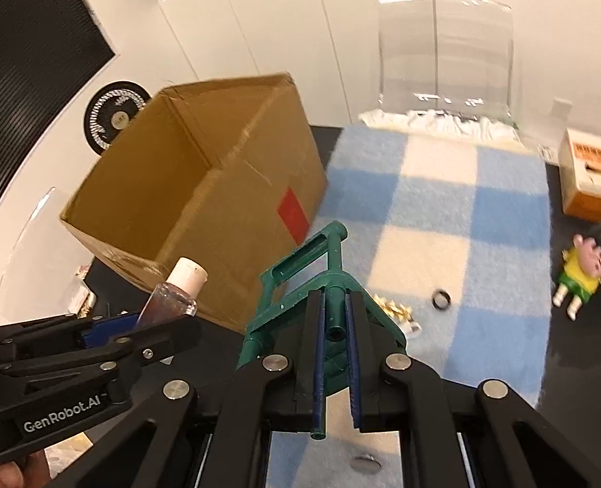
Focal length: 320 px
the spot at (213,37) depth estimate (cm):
127.2
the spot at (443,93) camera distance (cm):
90.8
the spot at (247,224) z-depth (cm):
34.2
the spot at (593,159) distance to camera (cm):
32.9
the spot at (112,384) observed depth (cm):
8.9
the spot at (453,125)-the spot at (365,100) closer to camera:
spot at (453,125)
